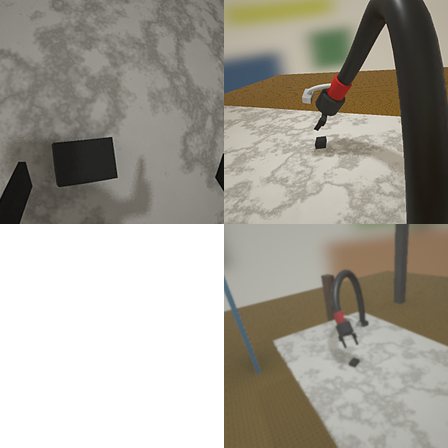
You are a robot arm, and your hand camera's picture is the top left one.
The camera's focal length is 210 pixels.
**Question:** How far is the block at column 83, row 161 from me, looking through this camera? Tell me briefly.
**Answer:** 17.7 centimetres or so.

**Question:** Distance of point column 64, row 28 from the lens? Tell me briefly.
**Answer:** Around 22.4 centimetres.

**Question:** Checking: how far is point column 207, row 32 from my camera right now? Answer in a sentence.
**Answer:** The camera is 32.0 centimetres from point column 207, row 32.

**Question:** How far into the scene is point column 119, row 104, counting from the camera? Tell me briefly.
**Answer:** Depth: 22.6 centimetres.

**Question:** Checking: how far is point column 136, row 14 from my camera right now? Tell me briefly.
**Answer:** Close to 26.7 centimetres.

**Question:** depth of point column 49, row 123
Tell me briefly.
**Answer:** Roughly 19.4 centimetres from the viewpoint.

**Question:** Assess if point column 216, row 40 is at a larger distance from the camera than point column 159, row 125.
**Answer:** Yep.

